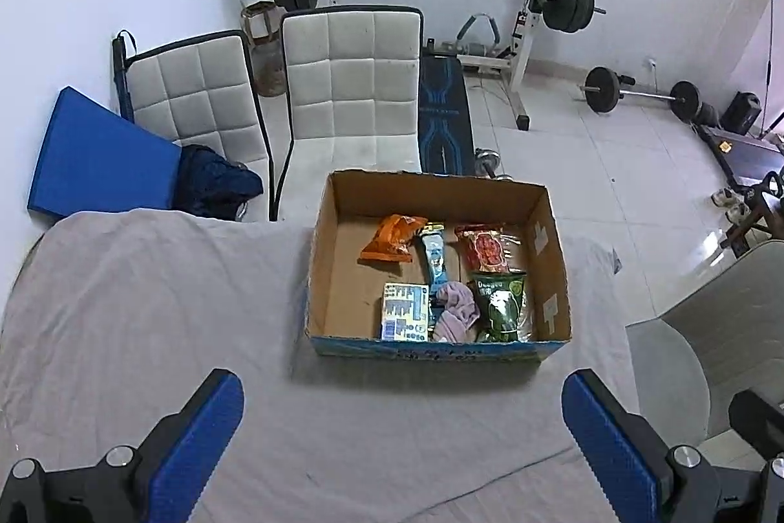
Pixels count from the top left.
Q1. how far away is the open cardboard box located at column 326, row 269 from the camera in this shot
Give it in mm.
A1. 556 millimetres

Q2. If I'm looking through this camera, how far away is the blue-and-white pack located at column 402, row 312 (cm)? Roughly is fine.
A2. 52 centimetres

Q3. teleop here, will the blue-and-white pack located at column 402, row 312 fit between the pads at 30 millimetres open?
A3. No

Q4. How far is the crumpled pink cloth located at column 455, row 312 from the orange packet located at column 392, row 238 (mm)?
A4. 142 millimetres

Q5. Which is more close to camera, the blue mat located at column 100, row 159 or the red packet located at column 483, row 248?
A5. The red packet

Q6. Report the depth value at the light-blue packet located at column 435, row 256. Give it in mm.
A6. 594 millimetres

